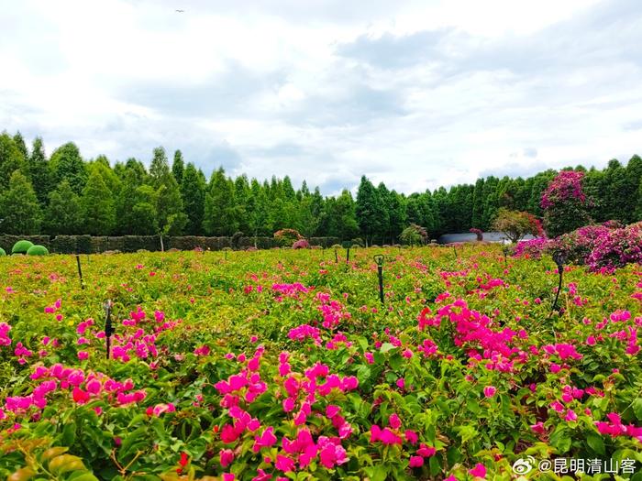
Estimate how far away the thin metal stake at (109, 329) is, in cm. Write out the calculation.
Edge pixels: (109, 299), (109, 358)
Physical size ≈ 32.0 cm
Size in pixels = 358 - 299 = 59 px
Focal length ≈ 450 px
Depth = focal length * physical size / size in pixels = 450 * 32.0 / 59 = 244.1 cm
